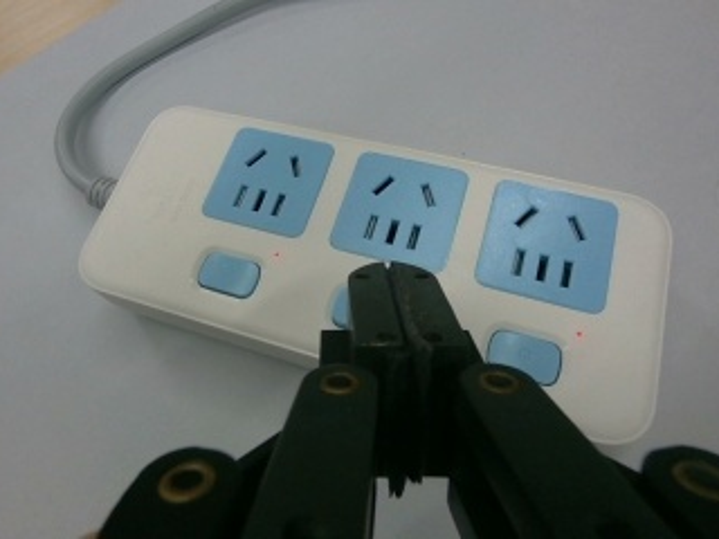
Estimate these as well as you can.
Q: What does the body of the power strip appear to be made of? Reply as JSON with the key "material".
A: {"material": "plastic"}
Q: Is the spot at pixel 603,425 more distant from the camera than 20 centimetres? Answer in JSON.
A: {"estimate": false}
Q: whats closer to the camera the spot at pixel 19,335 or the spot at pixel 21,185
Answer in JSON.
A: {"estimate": "spot at pixel 19,335"}
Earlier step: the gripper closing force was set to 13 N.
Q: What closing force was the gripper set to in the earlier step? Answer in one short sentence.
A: The gripper closing force was set to 13 N.
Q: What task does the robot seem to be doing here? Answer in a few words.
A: Reaching toward a power strip
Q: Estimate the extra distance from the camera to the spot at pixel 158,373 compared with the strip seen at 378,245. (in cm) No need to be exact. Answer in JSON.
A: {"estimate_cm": 2}
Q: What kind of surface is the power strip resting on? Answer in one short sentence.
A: It is resting on a plain, light grey surface.
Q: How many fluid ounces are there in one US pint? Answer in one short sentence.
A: There are 16 US fluid ounces in one US pint.
